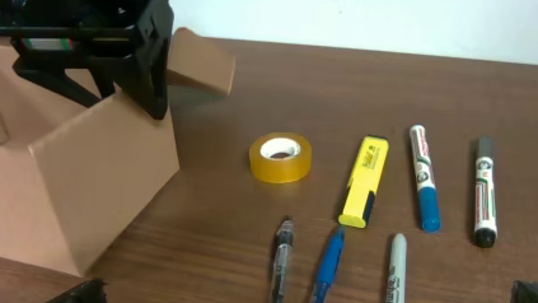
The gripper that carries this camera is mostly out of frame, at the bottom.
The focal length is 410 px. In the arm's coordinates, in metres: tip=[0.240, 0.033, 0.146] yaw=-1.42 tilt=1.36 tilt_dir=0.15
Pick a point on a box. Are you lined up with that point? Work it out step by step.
Box: at (38, 169)
Where the gripper would land if lowered vertically: below the picture
Offset right in the picture: about -0.150 m
Offset up in the picture: about 0.118 m
Picture right, in the arm's axes = (cos(yaw), sin(yaw)) = (cos(-1.42), sin(-1.42)) = (0.150, -0.989)
Picture up, in the arm's axes = (-sin(yaw), cos(yaw)) = (0.989, 0.150)
Move = offset right * picture right + offset up * picture up = -0.150 * (0.150, -0.989) + 0.118 * (0.989, 0.150) = (0.094, 0.166) m
Target = tip + move = (0.240, 0.033) + (0.094, 0.166) = (0.334, 0.199) m
Distance to move = sqrt(0.094^2 + 0.166^2) = 0.191 m
Lined up (within 0.02 m)? 0.191 >= 0.02, so no
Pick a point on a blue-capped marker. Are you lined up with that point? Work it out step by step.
Blue-capped marker: at (422, 164)
Where the gripper would land if lowered vertically: below the picture
Offset right in the picture: about 0.098 m
Offset up in the picture: about 0.232 m
Picture right, in the arm's axes = (cos(yaw), sin(yaw)) = (cos(-1.42), sin(-1.42)) = (0.150, -0.989)
Picture up, in the arm's axes = (-sin(yaw), cos(yaw)) = (0.989, 0.150)
Move = offset right * picture right + offset up * picture up = 0.098 * (0.150, -0.989) + 0.232 * (0.989, 0.150) = (0.244, -0.062) m
Target = tip + move = (0.240, 0.033) + (0.244, -0.062) = (0.484, -0.029) m
Distance to move = sqrt(0.244^2 + (-0.062)^2) = 0.252 m
Lined up (within 0.02 m)? 0.252 >= 0.02, so no
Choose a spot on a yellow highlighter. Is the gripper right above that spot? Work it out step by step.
Yellow highlighter: at (369, 166)
Where the gripper would land if lowered vertically: below the picture
Offset right in the picture: about 0.050 m
Offset up in the picture: about 0.232 m
Picture right, in the arm's axes = (cos(yaw), sin(yaw)) = (cos(-1.42), sin(-1.42)) = (0.150, -0.989)
Picture up, in the arm's axes = (-sin(yaw), cos(yaw)) = (0.989, 0.150)
Move = offset right * picture right + offset up * picture up = 0.050 * (0.150, -0.989) + 0.232 * (0.989, 0.150) = (0.237, -0.015) m
Target = tip + move = (0.240, 0.033) + (0.237, -0.015) = (0.477, 0.018) m
Distance to move = sqrt(0.237^2 + (-0.015)^2) = 0.237 m
Lined up (within 0.02 m)? 0.237 >= 0.02, so no
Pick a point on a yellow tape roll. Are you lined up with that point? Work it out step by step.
Yellow tape roll: at (281, 149)
Where the gripper would land if lowered vertically: below the picture
Offset right in the picture: about -0.028 m
Offset up in the picture: about 0.254 m
Picture right, in the arm's axes = (cos(yaw), sin(yaw)) = (cos(-1.42), sin(-1.42)) = (0.150, -0.989)
Picture up, in the arm's axes = (-sin(yaw), cos(yaw)) = (0.989, 0.150)
Move = offset right * picture right + offset up * picture up = -0.028 * (0.150, -0.989) + 0.254 * (0.989, 0.150) = (0.247, 0.066) m
Target = tip + move = (0.240, 0.033) + (0.247, 0.066) = (0.487, 0.099) m
Distance to move = sqrt(0.247^2 + 0.066^2) = 0.256 m
Lined up (within 0.02 m)? 0.256 >= 0.02, so no
